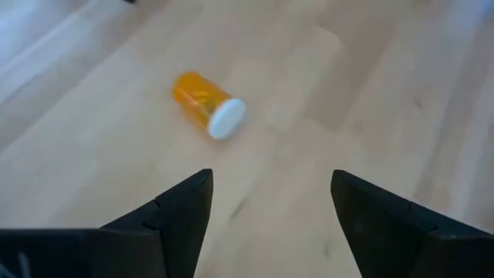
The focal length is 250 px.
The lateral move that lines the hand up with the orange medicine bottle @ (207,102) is 0.051 meters left.
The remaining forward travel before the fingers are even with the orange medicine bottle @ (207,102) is 0.141 meters.
